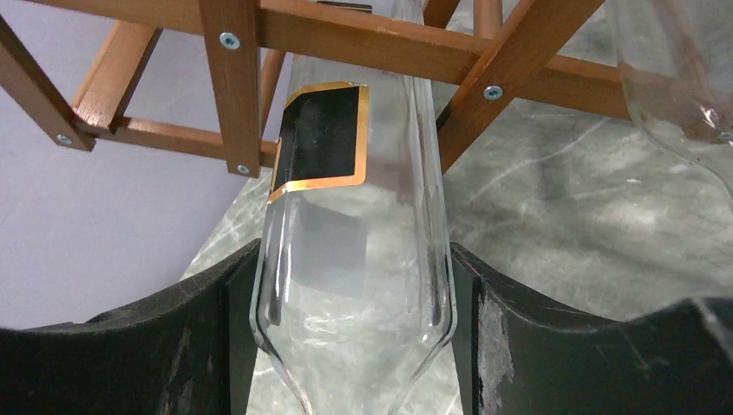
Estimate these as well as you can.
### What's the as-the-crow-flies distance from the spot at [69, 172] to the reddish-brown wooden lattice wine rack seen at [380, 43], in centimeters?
~30.3 centimeters

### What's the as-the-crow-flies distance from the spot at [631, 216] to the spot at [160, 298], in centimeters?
~20.0 centimeters

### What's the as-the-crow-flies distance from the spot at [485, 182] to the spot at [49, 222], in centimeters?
~35.4 centimeters

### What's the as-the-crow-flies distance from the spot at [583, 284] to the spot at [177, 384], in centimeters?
~17.5 centimeters

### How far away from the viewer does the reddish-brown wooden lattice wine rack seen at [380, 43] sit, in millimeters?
~150 millimeters

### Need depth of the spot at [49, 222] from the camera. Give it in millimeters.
~314 millimeters

